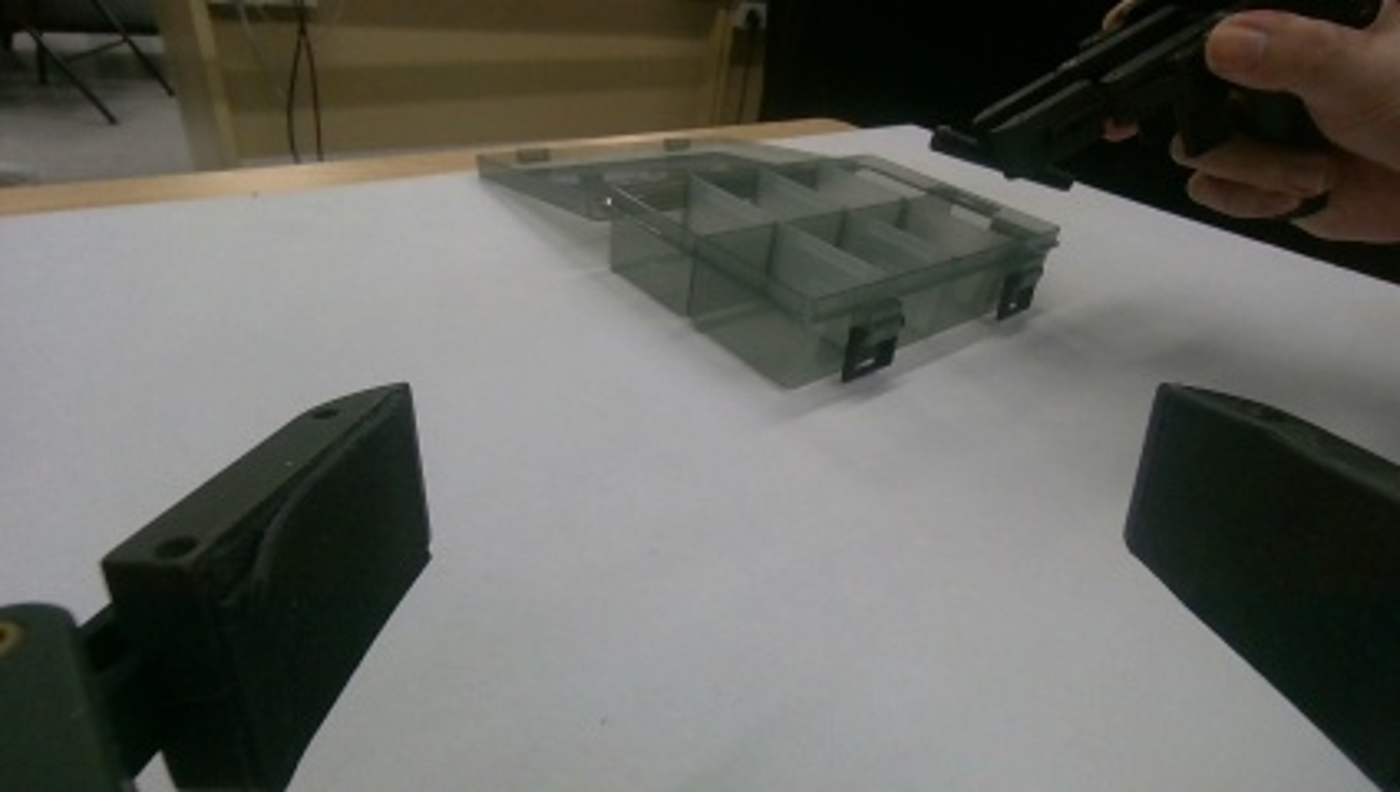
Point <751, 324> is 0.019 m above the tabletop.
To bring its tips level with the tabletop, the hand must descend 0.088 m.
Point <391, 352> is 0.000 m above the tabletop.
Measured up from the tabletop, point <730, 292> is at 0.027 m.
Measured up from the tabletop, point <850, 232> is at 0.033 m.
